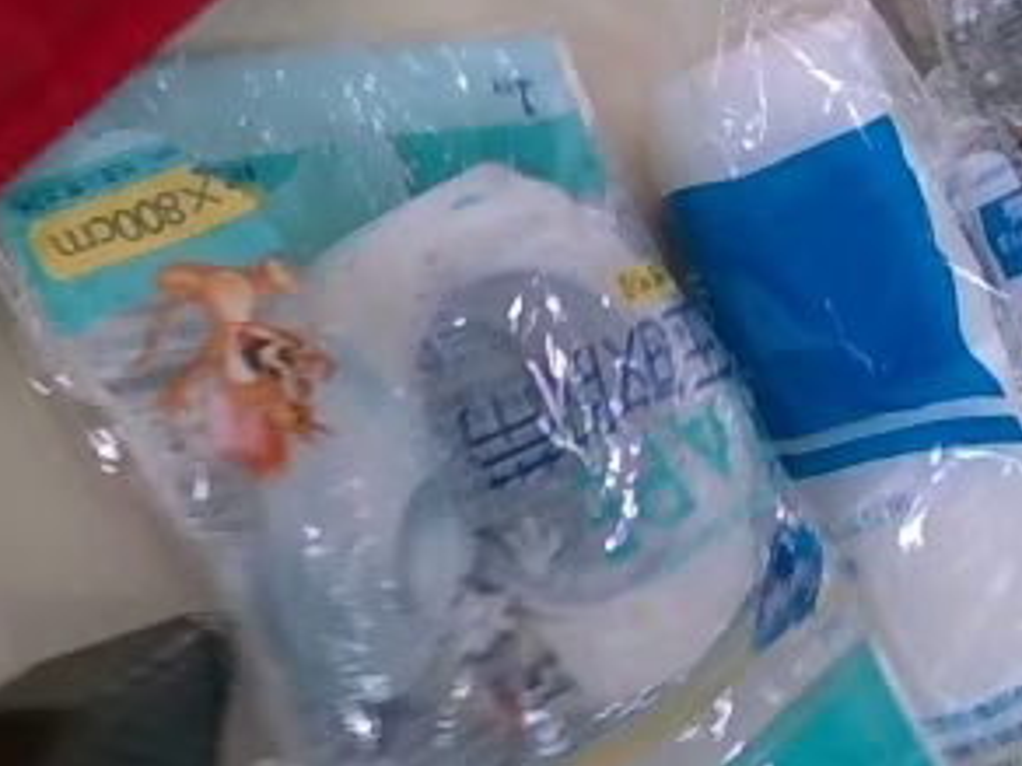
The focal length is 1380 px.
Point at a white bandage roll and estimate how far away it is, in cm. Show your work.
Position in the image: (603, 466)
Edge pixels: (418, 201), (718, 635)
Span in pixels = √((718 − 418)² + (635 − 201)²) = 528 px
Physical span ≈ 5.0 cm
Distance from the camera = focal length × physical span ÷ span in pixels = 1380 × 5.0 ÷ 528 = 13.1 cm
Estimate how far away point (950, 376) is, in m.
0.16
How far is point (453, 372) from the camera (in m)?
0.12
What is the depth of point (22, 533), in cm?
10.4
